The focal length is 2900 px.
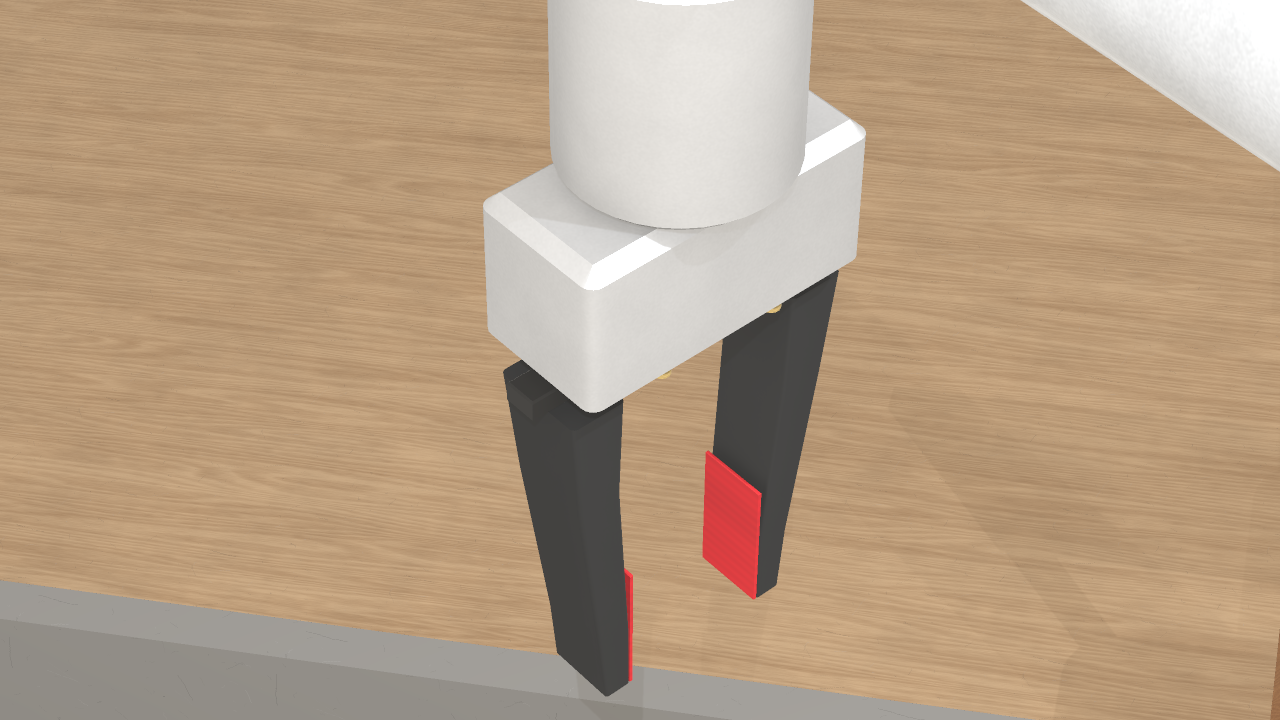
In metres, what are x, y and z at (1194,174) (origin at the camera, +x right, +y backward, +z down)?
(0.561, -2.939, -0.188)

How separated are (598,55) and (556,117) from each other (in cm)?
3.1

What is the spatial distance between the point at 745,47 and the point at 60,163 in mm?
2570

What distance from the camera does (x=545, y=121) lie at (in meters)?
3.083

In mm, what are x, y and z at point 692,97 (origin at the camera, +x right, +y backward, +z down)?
(11, -598, -54)

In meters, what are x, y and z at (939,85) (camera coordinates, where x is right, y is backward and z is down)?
(0.318, -3.089, -0.292)

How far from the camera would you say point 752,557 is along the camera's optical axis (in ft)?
2.448

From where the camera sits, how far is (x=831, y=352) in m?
2.758

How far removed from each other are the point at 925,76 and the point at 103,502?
39.75 inches

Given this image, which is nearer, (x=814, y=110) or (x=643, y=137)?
(x=643, y=137)

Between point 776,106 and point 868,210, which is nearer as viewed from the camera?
point 776,106

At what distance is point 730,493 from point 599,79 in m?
0.169

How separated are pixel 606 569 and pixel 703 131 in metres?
0.137

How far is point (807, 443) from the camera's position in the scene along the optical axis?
8.727ft

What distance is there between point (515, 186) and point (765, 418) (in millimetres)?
113

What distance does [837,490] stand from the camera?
260.9cm

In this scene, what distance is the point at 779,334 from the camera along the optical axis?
697 millimetres

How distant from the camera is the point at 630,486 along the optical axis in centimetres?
263.0

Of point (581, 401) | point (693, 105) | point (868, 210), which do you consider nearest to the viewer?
point (693, 105)

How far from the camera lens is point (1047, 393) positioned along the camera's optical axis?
269.3 centimetres

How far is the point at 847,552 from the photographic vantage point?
2.546m

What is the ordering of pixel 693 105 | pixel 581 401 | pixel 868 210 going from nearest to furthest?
1. pixel 693 105
2. pixel 581 401
3. pixel 868 210
